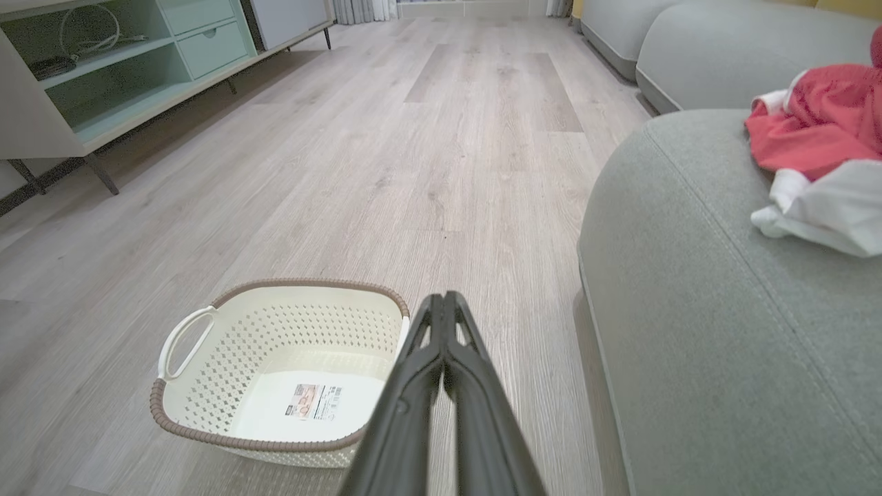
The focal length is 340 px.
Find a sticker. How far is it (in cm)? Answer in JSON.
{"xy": [313, 405], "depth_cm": 52.6}
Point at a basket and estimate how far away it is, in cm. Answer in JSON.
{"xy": [271, 391], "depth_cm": 54.6}
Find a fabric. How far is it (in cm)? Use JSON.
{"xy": [736, 314], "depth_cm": 23.8}
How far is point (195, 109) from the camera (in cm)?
167.0
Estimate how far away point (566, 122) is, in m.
1.32
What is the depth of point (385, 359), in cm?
57.2
